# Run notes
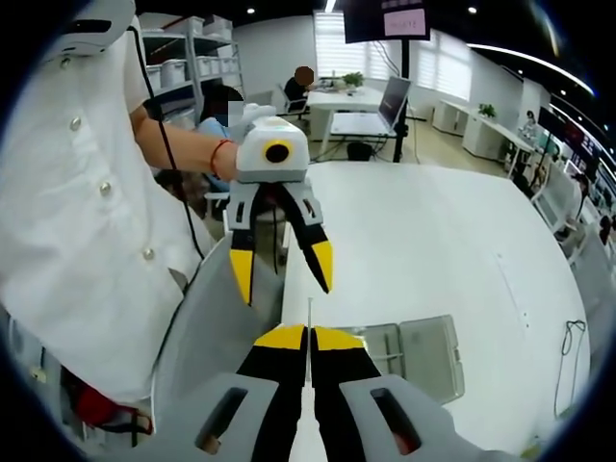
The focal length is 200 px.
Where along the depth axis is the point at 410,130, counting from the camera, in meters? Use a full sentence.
The distance between the camera and the point at 410,130 comes out to 3.291 meters.
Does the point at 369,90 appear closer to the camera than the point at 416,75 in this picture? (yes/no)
Yes
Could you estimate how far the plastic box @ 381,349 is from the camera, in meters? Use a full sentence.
Seen from the camera, the plastic box @ 381,349 lies at a depth of 0.295 meters.
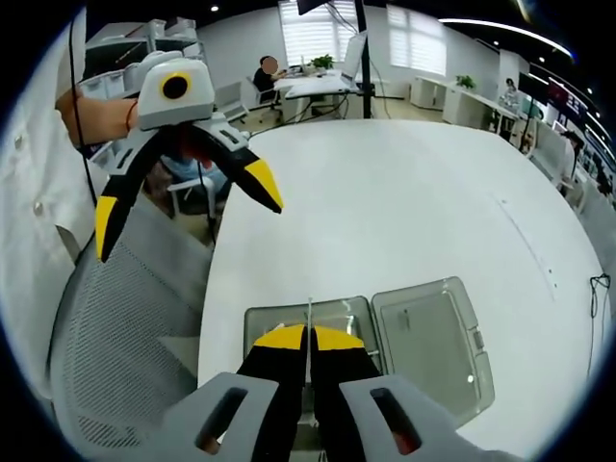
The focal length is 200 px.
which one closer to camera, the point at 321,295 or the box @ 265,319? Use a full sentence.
Between the point at 321,295 and the box @ 265,319, the lens is nearest to the box @ 265,319.
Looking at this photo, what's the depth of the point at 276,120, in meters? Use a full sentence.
The distance between the lens and the point at 276,120 is 2.935 meters.
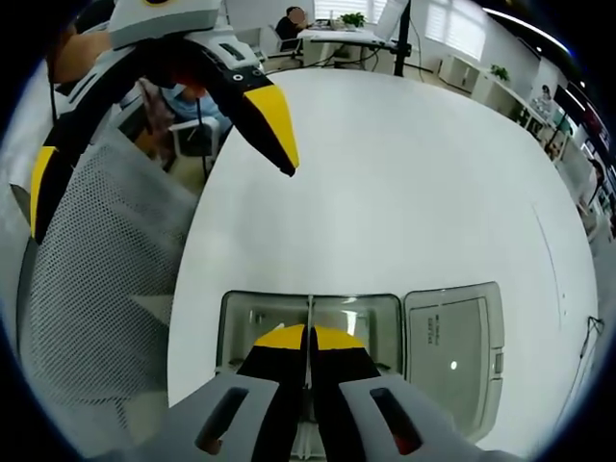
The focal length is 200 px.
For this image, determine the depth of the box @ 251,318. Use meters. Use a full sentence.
Measured from the camera, the box @ 251,318 is 0.157 meters away.
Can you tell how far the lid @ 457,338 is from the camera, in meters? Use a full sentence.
The lid @ 457,338 sits 0.115 meters from the camera.
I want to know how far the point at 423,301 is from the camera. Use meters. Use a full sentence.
Measured from the camera, the point at 423,301 is 0.126 meters away.
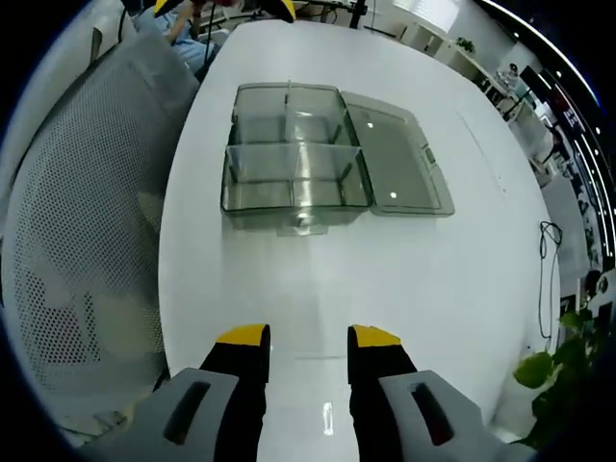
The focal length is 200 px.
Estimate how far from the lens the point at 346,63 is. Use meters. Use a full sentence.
The distance between the camera and the point at 346,63 comes out to 0.310 meters.
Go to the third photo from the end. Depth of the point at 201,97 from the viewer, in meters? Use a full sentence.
From where the picture was taken, the point at 201,97 is about 0.135 meters away.
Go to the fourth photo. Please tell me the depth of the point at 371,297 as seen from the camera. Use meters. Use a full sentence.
The depth of the point at 371,297 is 0.179 meters.
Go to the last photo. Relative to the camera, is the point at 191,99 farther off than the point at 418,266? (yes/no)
Yes
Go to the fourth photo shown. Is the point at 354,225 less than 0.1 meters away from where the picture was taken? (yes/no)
No
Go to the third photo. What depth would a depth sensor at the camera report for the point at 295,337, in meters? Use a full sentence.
The distance between the camera and the point at 295,337 comes out to 0.092 meters.
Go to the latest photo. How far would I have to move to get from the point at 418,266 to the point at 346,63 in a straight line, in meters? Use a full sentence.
The direct distance between the point at 418,266 and the point at 346,63 works out to 0.416 meters.
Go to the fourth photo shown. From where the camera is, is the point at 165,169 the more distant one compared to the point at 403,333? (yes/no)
Yes
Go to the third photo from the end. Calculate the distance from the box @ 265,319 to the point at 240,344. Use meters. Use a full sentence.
The vector from the box @ 265,319 to the point at 240,344 has a length of 0.060 meters.
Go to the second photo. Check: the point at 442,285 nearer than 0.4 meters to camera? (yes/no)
Yes
